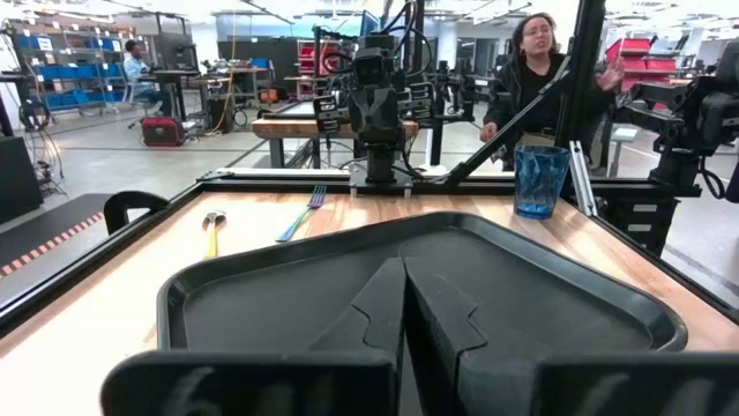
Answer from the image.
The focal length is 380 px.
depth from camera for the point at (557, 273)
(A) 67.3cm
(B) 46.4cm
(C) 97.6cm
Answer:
(B)
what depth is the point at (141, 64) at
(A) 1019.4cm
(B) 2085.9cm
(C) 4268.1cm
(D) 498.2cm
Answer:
(D)
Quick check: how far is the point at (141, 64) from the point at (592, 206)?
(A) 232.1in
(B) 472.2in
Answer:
(A)
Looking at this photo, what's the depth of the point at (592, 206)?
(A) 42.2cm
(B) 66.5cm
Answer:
(B)
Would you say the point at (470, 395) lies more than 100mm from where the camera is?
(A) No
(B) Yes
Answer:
(A)
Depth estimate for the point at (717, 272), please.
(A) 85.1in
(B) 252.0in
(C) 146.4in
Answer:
(A)
